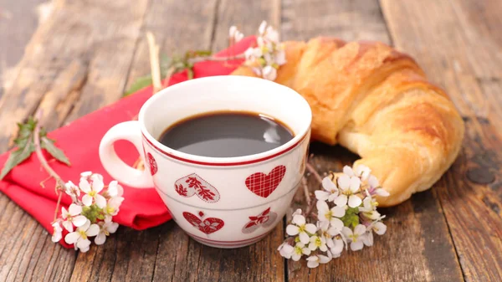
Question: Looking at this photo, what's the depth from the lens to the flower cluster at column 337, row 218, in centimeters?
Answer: about 45 centimeters

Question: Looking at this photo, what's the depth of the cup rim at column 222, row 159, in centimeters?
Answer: about 41 centimeters

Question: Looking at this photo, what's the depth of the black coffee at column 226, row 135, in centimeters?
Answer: about 46 centimeters

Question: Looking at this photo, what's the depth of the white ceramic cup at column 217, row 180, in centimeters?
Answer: about 41 centimeters

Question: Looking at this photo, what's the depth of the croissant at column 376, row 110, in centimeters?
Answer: about 53 centimeters

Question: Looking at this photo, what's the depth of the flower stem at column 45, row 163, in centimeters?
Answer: about 49 centimeters

